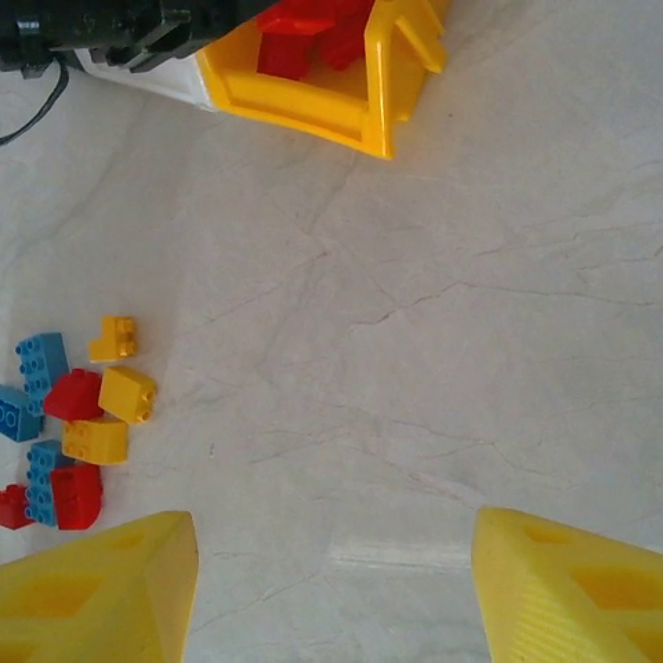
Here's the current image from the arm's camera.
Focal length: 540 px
Width of the small yellow lego at pixel (98, 442) please. Give it in centimetres. Return JSON.

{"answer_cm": 3.3}

between the yellow-orange bin at pixel (352, 107) and the blue brick at pixel (3, 410) which is further from camera
Return JSON.

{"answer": "blue brick"}

